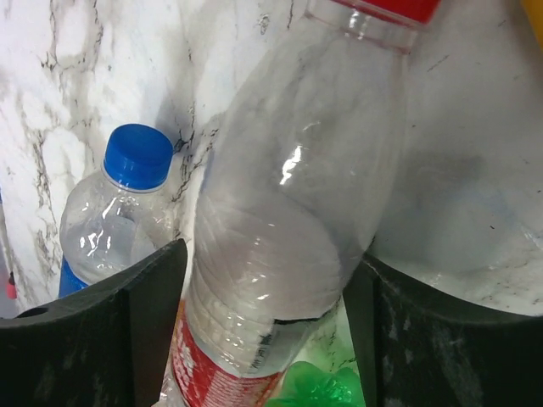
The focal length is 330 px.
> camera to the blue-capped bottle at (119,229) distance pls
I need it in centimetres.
18.2
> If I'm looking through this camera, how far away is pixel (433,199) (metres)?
0.120
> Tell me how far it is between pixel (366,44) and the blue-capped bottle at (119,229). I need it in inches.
6.0
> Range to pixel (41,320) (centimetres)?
6.7
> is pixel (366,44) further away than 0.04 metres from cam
yep
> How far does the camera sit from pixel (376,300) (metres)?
0.094
